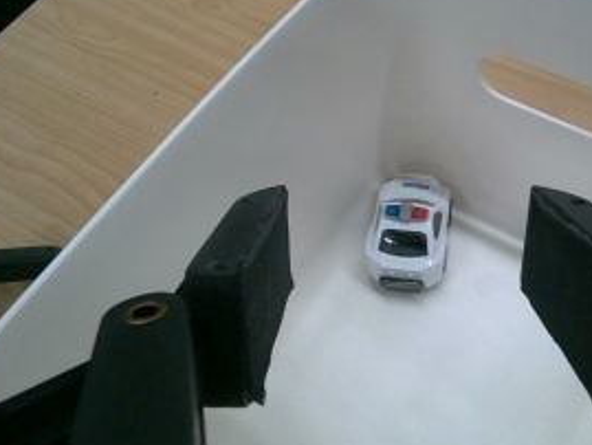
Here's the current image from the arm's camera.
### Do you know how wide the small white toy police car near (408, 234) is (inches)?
around 1.6 inches

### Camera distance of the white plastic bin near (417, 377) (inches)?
around 9.3 inches

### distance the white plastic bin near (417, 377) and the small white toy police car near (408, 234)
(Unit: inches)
around 2.8 inches

